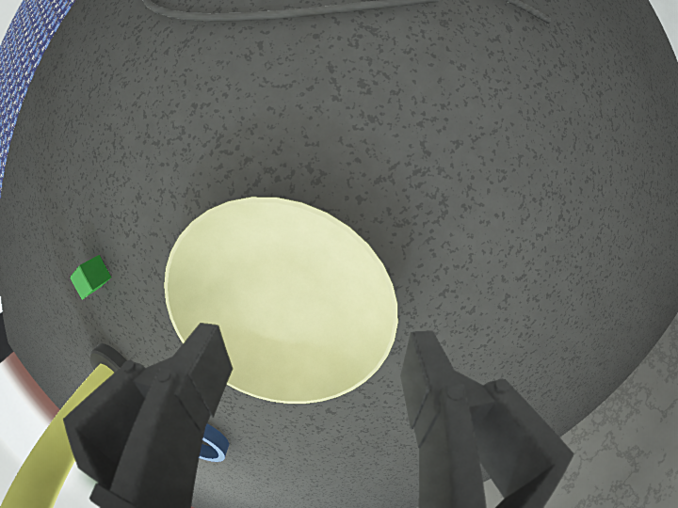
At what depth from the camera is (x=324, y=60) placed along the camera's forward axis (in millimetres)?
147

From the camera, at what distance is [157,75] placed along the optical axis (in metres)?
0.145

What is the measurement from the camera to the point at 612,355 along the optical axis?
24.4 centimetres

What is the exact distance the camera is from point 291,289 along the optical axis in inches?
7.88

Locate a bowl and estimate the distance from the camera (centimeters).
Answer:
[283,297], 20.3 centimeters

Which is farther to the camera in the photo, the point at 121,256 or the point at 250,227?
the point at 121,256

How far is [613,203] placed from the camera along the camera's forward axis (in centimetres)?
16.8

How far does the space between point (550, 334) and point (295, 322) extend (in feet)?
0.902

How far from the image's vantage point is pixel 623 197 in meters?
0.164

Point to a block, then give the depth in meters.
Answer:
(89, 277), 0.179 meters

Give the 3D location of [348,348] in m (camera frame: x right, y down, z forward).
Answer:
(0.008, 0.076, 0.203)

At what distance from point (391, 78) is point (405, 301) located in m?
0.168

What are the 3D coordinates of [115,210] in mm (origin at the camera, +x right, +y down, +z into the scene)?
(-209, -41, 184)

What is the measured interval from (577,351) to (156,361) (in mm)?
533

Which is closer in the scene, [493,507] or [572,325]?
[572,325]

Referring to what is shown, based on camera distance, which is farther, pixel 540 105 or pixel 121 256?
pixel 121 256

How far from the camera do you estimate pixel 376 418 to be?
260 mm

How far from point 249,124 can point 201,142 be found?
0.040 meters

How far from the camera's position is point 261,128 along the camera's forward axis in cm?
16.4
